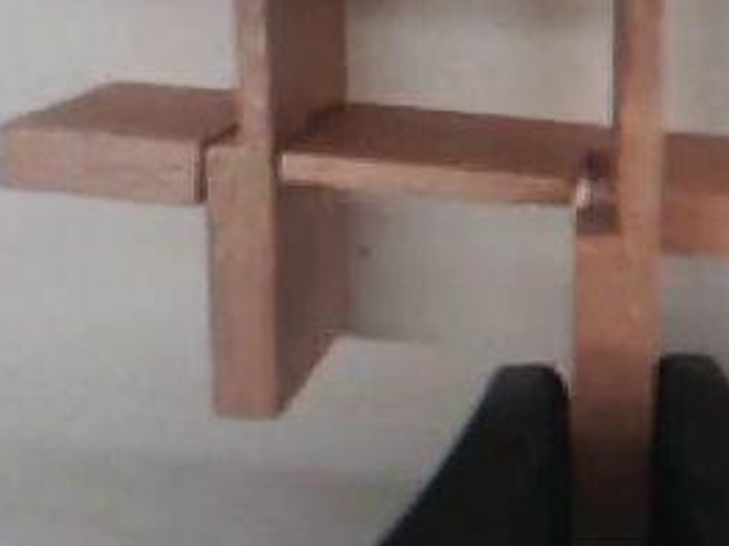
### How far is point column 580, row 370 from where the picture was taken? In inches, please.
4.2 in

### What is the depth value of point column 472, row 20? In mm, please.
136 mm

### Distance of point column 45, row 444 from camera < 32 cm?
yes

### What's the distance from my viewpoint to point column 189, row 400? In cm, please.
15.5 cm

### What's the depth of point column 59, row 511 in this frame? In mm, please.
162 mm

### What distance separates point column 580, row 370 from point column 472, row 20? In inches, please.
1.7 in

